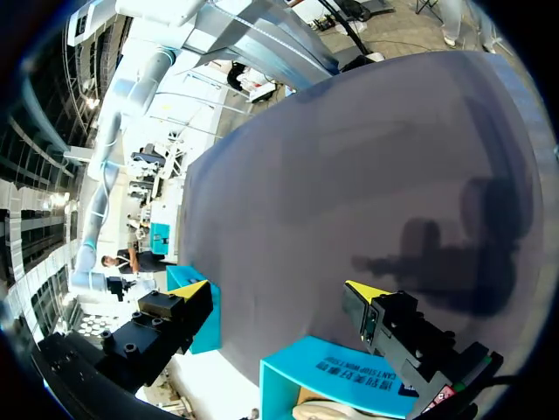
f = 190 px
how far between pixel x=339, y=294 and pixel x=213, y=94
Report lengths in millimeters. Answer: around 3910 millimeters
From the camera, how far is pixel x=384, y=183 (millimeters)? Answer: around 287 millimeters
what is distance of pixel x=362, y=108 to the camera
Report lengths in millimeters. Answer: around 325 millimeters
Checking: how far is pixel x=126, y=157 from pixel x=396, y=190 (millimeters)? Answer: around 5925 millimeters
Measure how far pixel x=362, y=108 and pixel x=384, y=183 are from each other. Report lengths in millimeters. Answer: around 180 millimeters
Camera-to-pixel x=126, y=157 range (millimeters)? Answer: around 3751 millimeters
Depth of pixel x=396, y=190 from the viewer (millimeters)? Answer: around 271 millimeters
